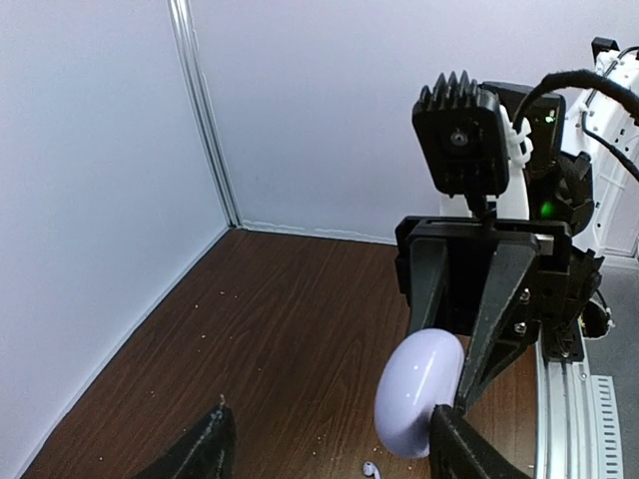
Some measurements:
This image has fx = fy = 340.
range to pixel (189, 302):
63 centimeters
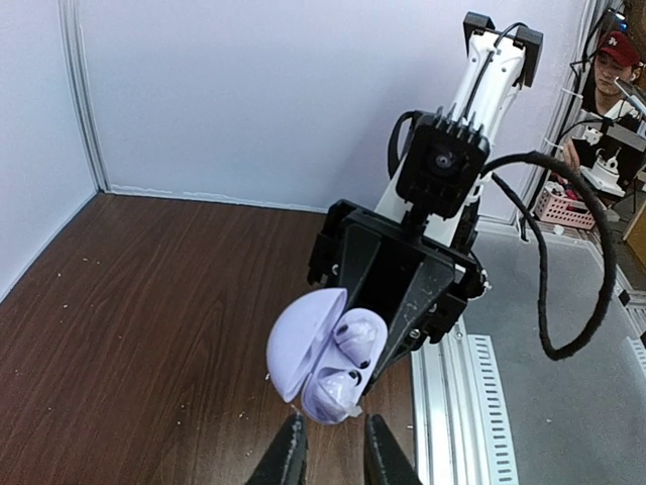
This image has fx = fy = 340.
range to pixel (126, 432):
31 centimeters
